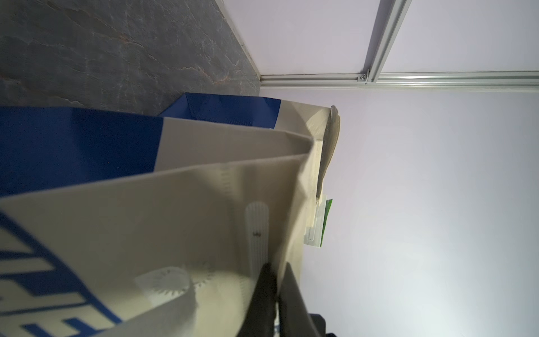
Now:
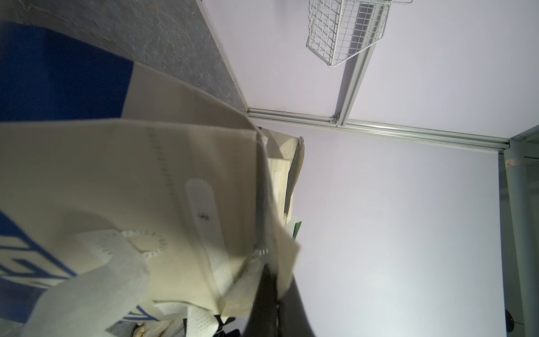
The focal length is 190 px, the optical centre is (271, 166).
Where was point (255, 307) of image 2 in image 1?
on the gripper
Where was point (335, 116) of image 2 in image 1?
[365, 71]
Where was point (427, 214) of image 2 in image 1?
[482, 177]
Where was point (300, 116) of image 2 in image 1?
[322, 76]
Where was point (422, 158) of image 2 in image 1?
[477, 110]
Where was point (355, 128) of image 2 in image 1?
[390, 83]
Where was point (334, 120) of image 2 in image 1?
[363, 77]
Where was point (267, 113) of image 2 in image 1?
[283, 78]
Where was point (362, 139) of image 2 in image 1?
[398, 95]
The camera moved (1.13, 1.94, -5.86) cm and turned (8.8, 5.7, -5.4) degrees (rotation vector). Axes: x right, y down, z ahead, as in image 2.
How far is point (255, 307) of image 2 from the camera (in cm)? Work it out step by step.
Same point in image 1: it moves with the camera, so can't triangulate
Depth ~ 6.6 cm
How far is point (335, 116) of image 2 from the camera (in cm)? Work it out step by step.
Same point in image 1: (365, 71)
Lens distortion: small, but non-square pixels can throw off triangulation
Depth ~ 75.5 cm
